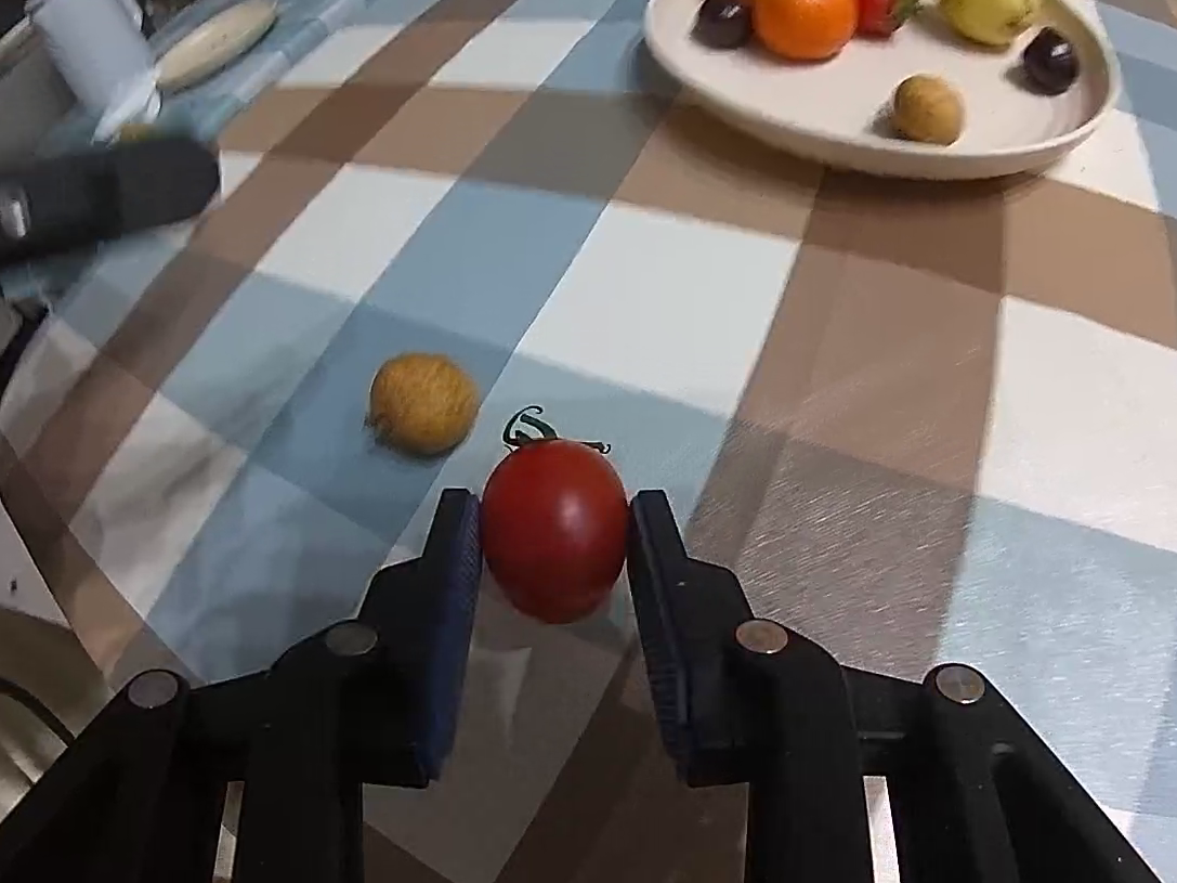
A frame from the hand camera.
Would you mind estimating how wide the small brown fruit @ [426, 403] is? Use centimetres. Round it.
=> 3 cm
please estimate depth for the red tomato @ [552, 530]
Use centimetres. Round it.
=> 11 cm
